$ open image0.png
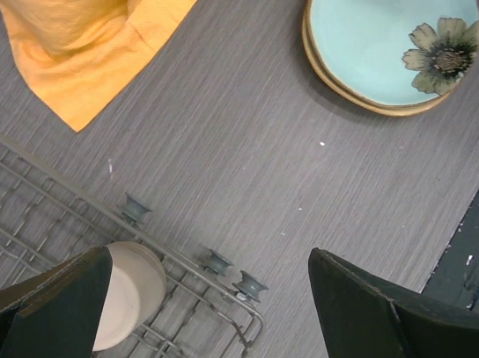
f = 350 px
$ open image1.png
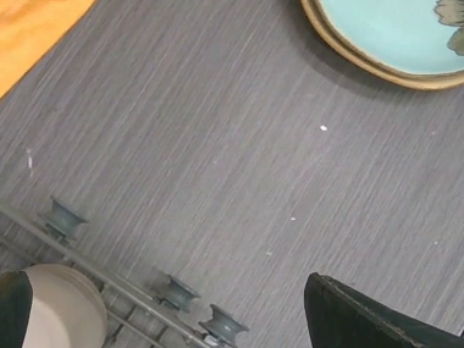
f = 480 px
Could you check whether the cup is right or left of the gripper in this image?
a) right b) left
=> b
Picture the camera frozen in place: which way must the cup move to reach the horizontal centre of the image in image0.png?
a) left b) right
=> b
